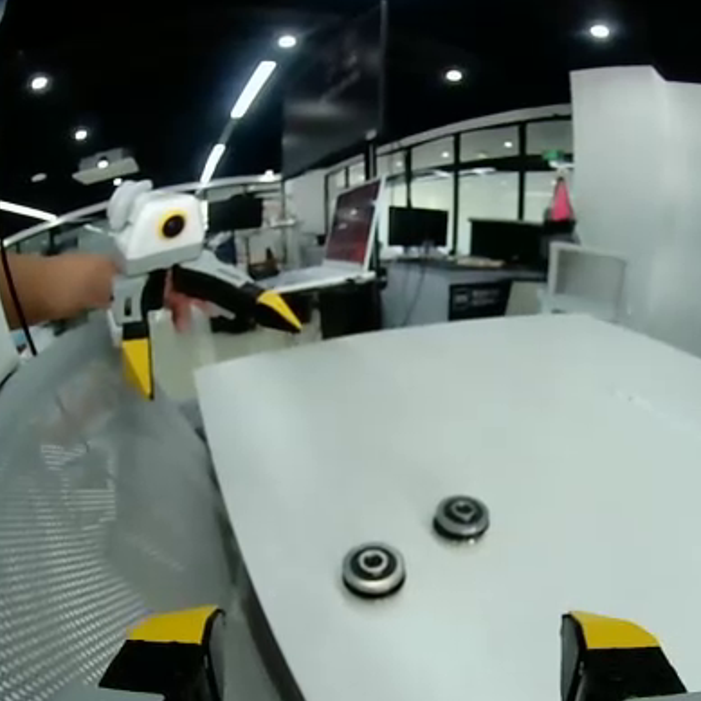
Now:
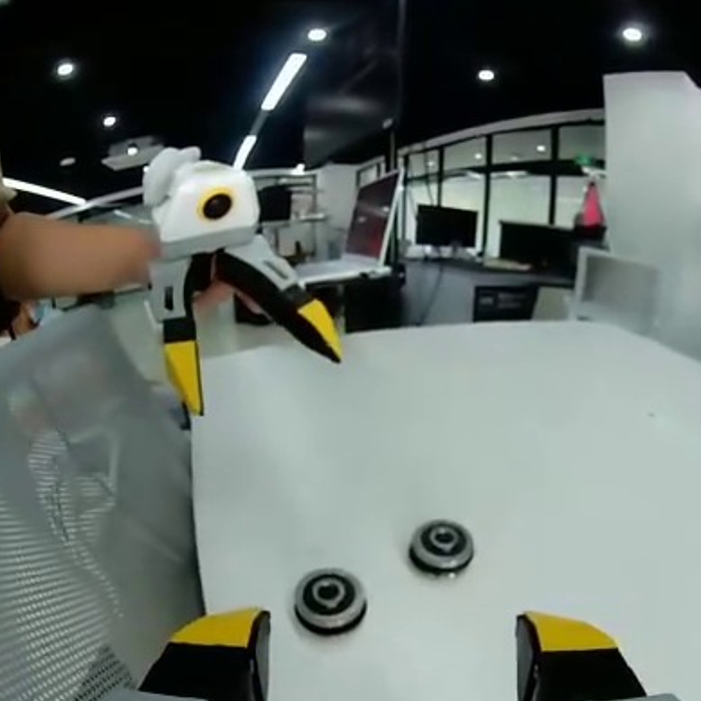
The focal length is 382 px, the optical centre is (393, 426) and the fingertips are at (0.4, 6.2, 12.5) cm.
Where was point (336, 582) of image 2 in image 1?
[378, 553]
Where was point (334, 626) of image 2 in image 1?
[380, 590]
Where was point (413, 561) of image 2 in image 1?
[438, 530]
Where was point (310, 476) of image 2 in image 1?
[331, 465]
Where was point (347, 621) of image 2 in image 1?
[391, 586]
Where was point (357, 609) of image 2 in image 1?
[399, 575]
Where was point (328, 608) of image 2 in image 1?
[374, 575]
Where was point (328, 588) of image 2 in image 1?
[373, 558]
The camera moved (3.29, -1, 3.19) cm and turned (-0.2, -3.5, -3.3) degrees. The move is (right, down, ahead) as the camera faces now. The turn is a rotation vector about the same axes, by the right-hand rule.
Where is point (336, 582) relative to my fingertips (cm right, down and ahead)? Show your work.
In image 1: (378, 553)
Lens distortion: small
Without the rotation = (378, 553) rotated by (0.2, 3.5, 3.3) degrees = (394, 551)
Shift in x = 394 - 336 = 58 px
Pixels from centre = 394 - 393 = 1 px
Depth = (focal length · move right - pixels from centre · move ahead) / shift = (382 · 3.29 - 1 · 3.19) / 58 = (1256.78 - 3.19) / 58 = 1253.59 / 58 = 21.6 cm
Right of the camera ≈ -3.5 cm
Down from the camera ≈ 9.5 cm
Offset = (right, down, depth) - fingertips = (-3.5, 9.5, 21.6) - (0.4, 6.2, 12.5) = (-3.9, 3.3, 9.1) cm
Would the fingertips close on that exact spot? no
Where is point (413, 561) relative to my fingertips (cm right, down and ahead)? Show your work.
In image 1: (438, 530)
Lens distortion: small
Without the rotation = (438, 530) rotated by (0.2, 3.5, 3.3) degrees = (456, 533)
Shift in x = 456 - 413 = 43 px
Pixels from centre = 456 - 393 = 63 px
Depth = (focal length · move right - pixels from centre · move ahead) / shift = (382 · 3.29 - 63 · 3.19) / 43 = (1256.78 - 200.97) / 43 = 1055.81 / 43 = 24.6 cm
Right of the camera ≈ 1.3 cm
Down from the camera ≈ 9.1 cm
Offset = (right, down, depth) - fingertips = (1.3, 9.1, 24.6) - (0.4, 6.2, 12.5) = (0.9, 2.9, 12.1) cm
Would the fingertips close on that exact spot? no
